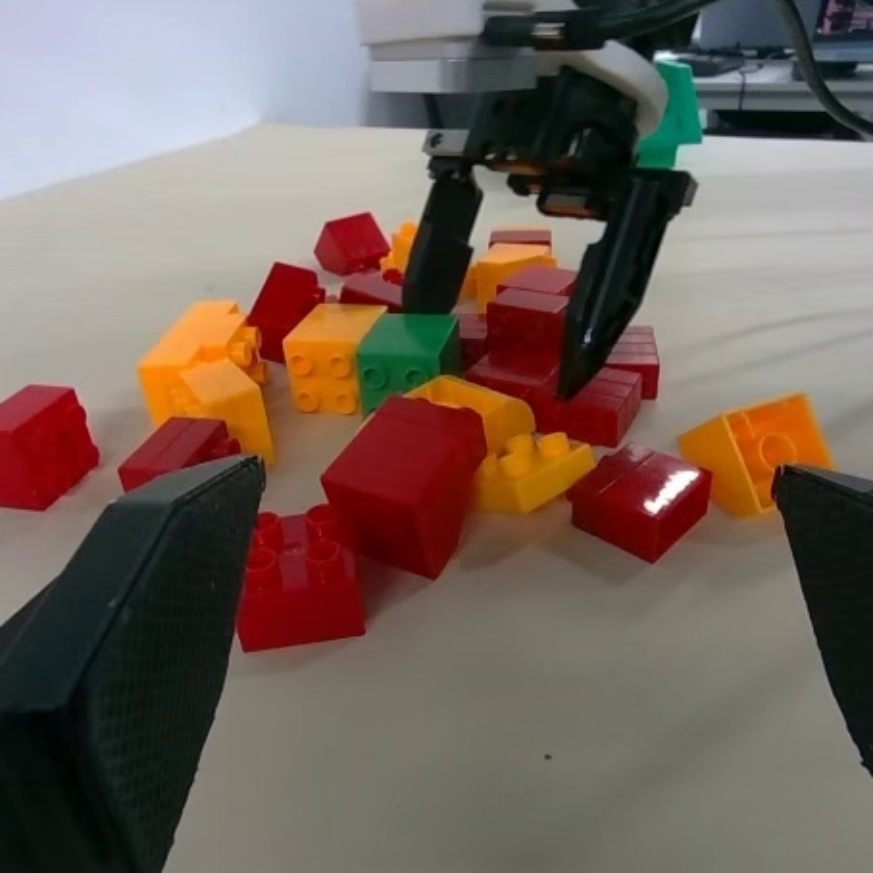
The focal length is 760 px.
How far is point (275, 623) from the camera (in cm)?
19.2
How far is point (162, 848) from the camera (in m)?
0.073
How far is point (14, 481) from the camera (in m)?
0.250
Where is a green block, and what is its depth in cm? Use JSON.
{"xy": [404, 350], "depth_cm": 28.3}
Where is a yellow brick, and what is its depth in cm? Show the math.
Pixel: (537, 470)
Opposite edges: (474, 501), (575, 445)
Apparent size = √((575 - 474)² + (501 - 445)²) = 115 px
Physical size ≈ 3.6 cm
Depth = focal length · physical size / apparent size = 760 · 3.6 / 115 = 23.8 cm
